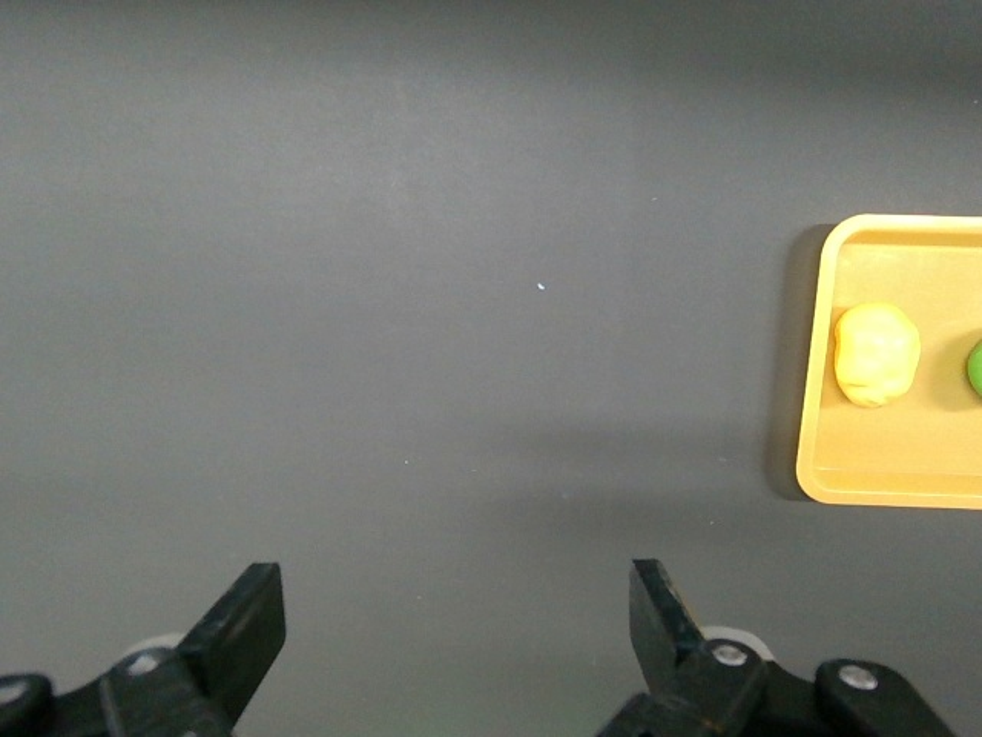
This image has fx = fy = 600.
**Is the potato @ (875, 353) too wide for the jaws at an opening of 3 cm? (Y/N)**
Y

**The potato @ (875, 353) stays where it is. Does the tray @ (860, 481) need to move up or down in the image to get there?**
up

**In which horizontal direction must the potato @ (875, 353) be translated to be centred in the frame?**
left

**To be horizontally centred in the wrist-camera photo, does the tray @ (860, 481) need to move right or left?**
left

